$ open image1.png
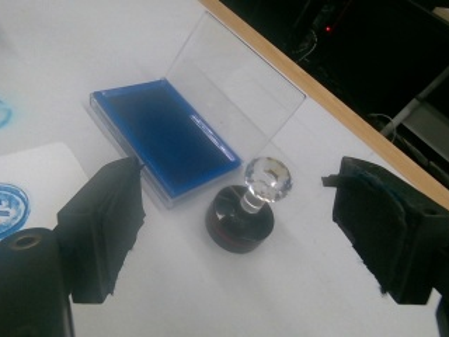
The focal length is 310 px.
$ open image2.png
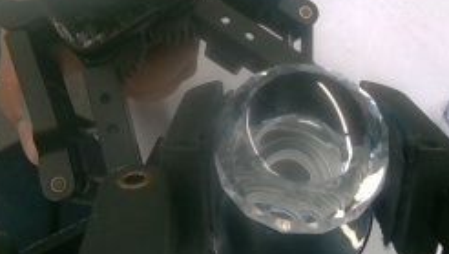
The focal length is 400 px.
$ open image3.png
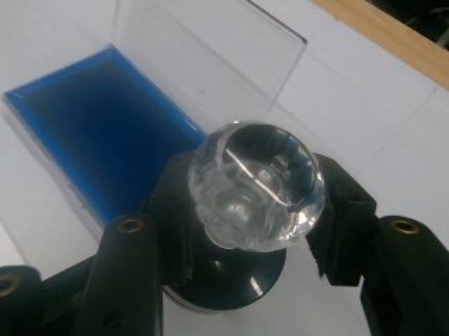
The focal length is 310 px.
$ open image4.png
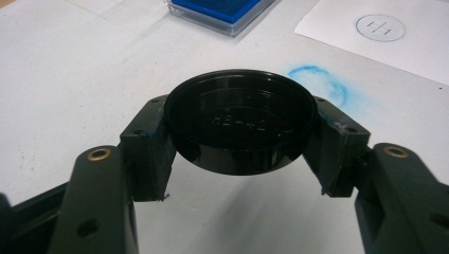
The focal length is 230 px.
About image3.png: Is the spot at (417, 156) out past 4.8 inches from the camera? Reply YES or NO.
YES
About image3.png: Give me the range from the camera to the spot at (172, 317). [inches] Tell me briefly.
The spot at (172, 317) is at a depth of 6.3 inches.
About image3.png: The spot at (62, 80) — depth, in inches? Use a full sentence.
The estimated depth of the spot at (62, 80) from the camera is 8.4 inches.
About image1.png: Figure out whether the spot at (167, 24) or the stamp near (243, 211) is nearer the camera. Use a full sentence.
The nearer to the camera, of the stamp near (243, 211) and the spot at (167, 24), is the stamp near (243, 211).
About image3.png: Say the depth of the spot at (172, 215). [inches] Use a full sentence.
The camera's distance to the spot at (172, 215) comes out to 2.9 inches.
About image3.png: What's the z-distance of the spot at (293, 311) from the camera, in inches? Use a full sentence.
From where the picture was taken, the spot at (293, 311) is about 6.7 inches away.
